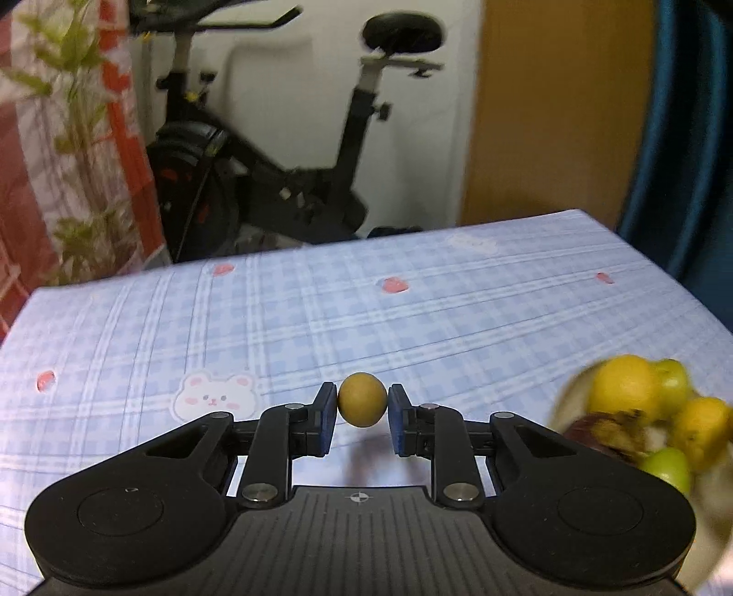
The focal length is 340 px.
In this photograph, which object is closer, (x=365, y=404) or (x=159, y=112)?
(x=365, y=404)

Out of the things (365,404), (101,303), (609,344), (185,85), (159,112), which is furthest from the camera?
(159,112)

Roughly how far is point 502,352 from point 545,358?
0.125ft

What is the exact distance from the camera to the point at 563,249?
37.7 centimetres

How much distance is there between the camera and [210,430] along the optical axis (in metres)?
0.081

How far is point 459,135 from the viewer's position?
102.9 cm

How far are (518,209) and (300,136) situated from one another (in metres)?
0.843

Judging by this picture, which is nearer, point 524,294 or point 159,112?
point 524,294

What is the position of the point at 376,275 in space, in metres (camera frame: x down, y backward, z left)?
(-0.028, -0.326, -0.018)

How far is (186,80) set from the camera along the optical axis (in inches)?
29.42

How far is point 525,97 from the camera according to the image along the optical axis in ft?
1.353

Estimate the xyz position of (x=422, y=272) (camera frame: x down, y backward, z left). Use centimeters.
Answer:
(-3.3, -33.2, -6.4)

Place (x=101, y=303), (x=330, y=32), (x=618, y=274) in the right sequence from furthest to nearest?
1. (x=330, y=32)
2. (x=618, y=274)
3. (x=101, y=303)

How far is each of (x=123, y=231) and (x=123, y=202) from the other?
8.3 centimetres

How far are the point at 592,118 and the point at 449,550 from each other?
620 mm

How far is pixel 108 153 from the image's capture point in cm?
65.1

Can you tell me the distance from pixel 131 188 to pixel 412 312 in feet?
2.961

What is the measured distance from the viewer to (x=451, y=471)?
0.067 metres

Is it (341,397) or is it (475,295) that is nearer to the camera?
(341,397)

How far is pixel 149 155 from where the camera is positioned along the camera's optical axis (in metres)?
0.868

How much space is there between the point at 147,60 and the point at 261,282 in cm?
134.1

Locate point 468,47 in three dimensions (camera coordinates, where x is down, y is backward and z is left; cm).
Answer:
(-83.5, -82.5, -36.1)

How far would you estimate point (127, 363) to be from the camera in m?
0.229
